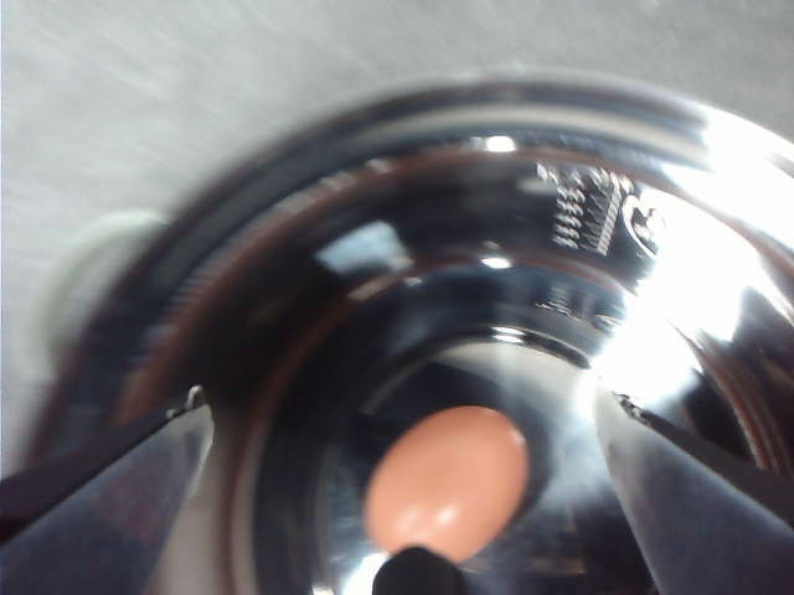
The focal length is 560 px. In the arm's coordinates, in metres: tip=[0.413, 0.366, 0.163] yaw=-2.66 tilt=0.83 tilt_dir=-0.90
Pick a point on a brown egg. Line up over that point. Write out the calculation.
Brown egg: pixel (447, 481)
Where the gripper would land: (434, 442)
Error right in the picture ≈ 0.004 m
Error up in the picture ≈ -0.011 m
Picture right, in the arm's axes = (cos(yaw), sin(yaw)) = (cos(-2.66), sin(-2.66)) = (-0.886, -0.463)
Picture up, in the arm's axes = (-sin(yaw), cos(yaw)) = (0.463, -0.886)
Move = error right * picture right + error up * picture up = 0.004 * (-0.886, -0.463) + (-0.011) * (0.463, -0.886) = (-0.009, 0.008) m
New position = tip + move = (0.413, 0.366) + (-0.009, 0.008) = (0.404, 0.374) m
Length of the move = sqrt((-0.009)^2 + 0.008^2) = 0.012 m
Lined up to begin with (within 0.02 m)? 0.012 < 0.02, so yes
